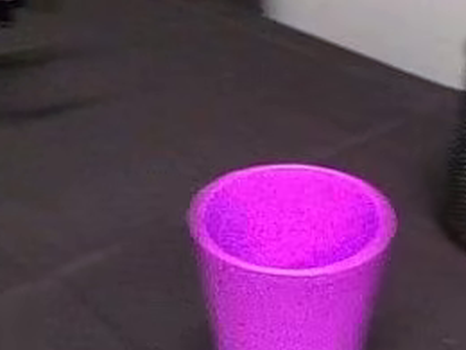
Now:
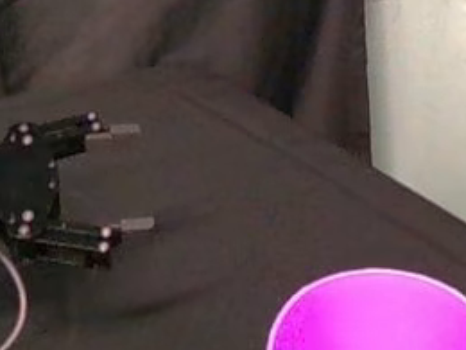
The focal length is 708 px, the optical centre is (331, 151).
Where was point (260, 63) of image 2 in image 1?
out of view
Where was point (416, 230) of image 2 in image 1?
[317, 60]
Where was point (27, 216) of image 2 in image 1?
out of view
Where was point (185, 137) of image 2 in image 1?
out of view
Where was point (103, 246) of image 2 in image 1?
out of view
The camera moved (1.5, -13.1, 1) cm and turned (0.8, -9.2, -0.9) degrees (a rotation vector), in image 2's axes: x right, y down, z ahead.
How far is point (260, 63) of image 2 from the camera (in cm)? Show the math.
In image 1: out of view, so can't triangulate
Depth ≈ 95.0 cm
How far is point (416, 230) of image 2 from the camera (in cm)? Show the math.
In image 1: (317, 60)
Lens distortion: small
Corrected for the turn = (317, 60) rotated by (-0.8, 9.2, 0.9) degrees = (433, 70)
Disparity in y = 70 − 230 = -160 px
Pixels from centre = 70 − 151 = -81 px
Depth = (focal length × move down − pixels from centre × move ahead) / disparity = (708 × (-13.1) − (-81) × 1) / (-160) = (-9274.8 − (-81)) / (-160) = -9193.8 / (-160) = 57.5 cm
